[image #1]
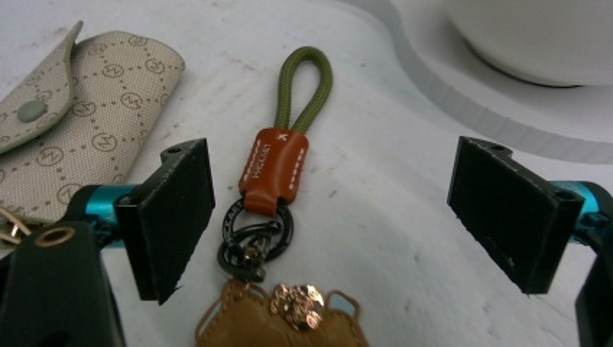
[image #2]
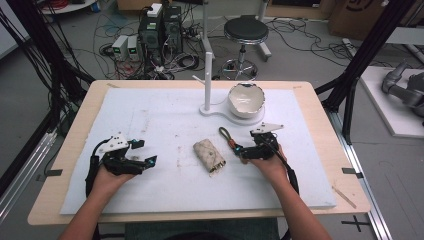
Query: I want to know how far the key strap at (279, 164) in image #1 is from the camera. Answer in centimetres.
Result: 12.9 cm.
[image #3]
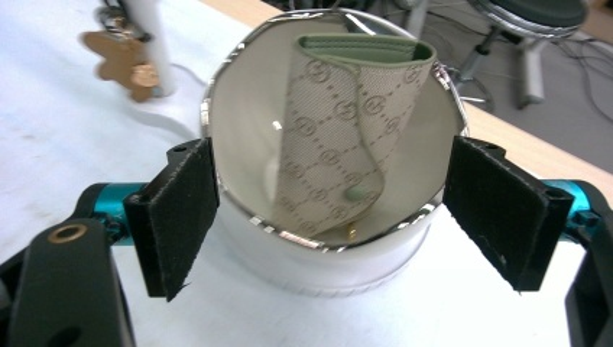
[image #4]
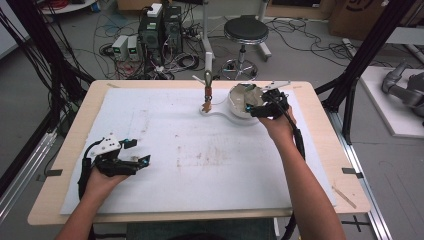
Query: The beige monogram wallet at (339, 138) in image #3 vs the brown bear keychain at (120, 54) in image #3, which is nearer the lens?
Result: The beige monogram wallet.
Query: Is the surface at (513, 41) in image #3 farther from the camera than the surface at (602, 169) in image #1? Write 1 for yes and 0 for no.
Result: 1
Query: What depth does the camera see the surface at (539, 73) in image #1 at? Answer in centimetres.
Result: 13.9 cm.
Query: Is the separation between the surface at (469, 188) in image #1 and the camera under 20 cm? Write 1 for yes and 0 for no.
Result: 1
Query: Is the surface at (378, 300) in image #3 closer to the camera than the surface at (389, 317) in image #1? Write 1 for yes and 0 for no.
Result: 0
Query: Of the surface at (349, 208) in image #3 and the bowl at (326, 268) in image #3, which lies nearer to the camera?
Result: The surface at (349, 208) in image #3.
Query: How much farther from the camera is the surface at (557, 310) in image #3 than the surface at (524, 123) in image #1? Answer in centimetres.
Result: 7.3 cm.
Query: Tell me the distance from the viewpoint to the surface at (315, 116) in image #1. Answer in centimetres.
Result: 15.7 cm.
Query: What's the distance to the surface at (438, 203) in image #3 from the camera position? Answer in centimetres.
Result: 13.6 cm.
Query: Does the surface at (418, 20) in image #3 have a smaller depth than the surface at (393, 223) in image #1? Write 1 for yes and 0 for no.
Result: 0
